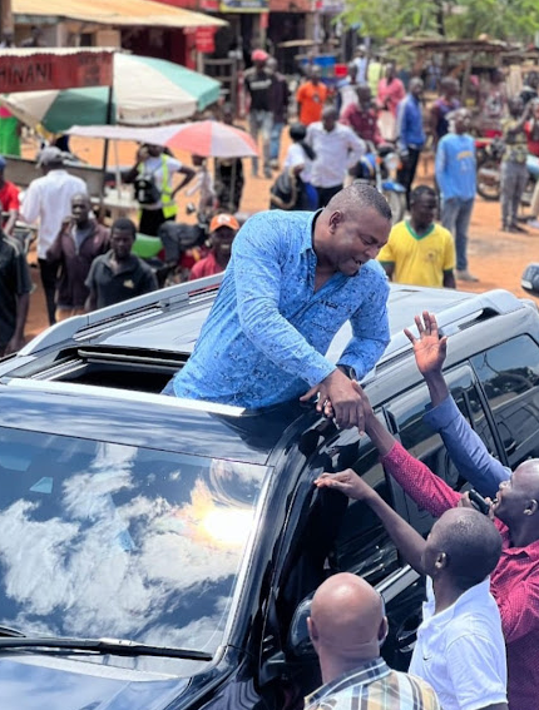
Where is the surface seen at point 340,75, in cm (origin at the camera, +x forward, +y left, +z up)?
(3541, -186, 735)

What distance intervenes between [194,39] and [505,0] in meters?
11.2

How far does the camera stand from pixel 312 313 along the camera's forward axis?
4.52m

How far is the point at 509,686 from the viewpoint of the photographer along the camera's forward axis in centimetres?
390

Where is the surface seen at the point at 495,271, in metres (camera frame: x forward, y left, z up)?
(16.99, -2.86, 1.06)

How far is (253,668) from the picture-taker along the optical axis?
11.6 feet

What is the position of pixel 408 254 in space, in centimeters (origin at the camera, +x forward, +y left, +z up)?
(1033, -106, 77)

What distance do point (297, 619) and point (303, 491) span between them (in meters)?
0.51

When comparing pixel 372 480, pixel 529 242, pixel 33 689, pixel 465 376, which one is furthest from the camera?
pixel 529 242

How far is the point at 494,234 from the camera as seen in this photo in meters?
19.7

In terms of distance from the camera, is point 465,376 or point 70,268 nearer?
point 465,376

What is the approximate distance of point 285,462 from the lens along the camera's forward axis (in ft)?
12.9

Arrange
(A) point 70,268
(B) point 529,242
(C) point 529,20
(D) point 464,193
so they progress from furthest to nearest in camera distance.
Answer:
(C) point 529,20 > (B) point 529,242 > (D) point 464,193 > (A) point 70,268

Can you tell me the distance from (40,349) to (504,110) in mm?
28358

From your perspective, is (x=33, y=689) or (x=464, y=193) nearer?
(x=33, y=689)

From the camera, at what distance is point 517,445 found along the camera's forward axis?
5.36 m

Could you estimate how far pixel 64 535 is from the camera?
3873 mm

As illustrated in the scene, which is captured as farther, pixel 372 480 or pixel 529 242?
pixel 529 242

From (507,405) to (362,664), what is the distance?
8.35 ft

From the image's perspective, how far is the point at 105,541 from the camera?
3837 millimetres

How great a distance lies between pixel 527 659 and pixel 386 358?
1327 millimetres

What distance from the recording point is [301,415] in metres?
4.20

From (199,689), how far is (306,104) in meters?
19.8
